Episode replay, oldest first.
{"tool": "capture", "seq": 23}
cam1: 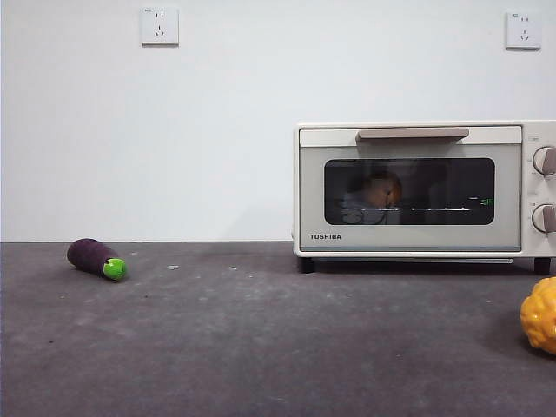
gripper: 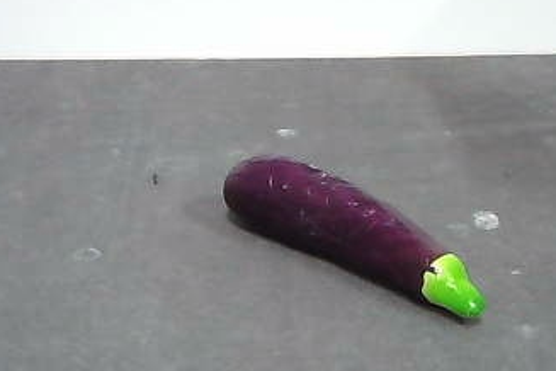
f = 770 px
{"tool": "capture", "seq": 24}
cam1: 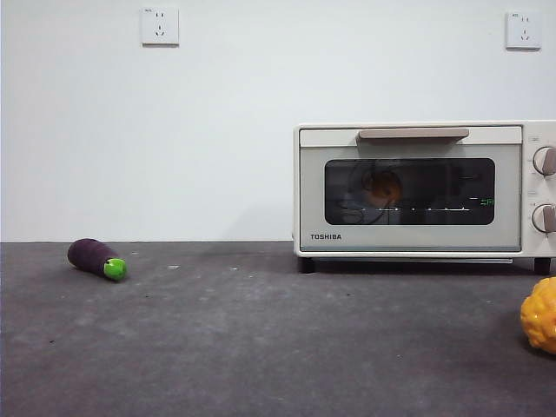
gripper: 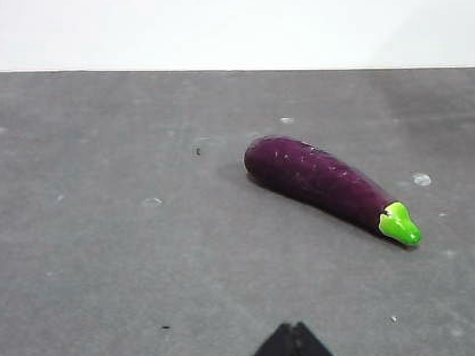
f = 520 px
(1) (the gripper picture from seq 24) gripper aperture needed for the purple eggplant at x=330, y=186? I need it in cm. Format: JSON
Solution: {"estimate_cm": 4.0}
